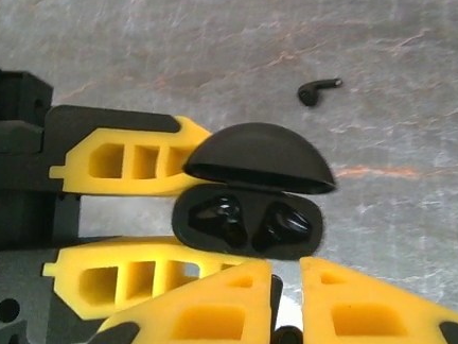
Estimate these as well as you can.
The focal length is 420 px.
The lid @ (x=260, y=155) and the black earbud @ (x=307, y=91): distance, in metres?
about 0.184 m

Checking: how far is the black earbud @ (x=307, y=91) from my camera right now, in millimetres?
about 298 mm

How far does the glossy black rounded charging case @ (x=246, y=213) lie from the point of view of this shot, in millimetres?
about 130 mm

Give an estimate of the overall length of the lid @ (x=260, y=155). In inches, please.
about 1.5 in

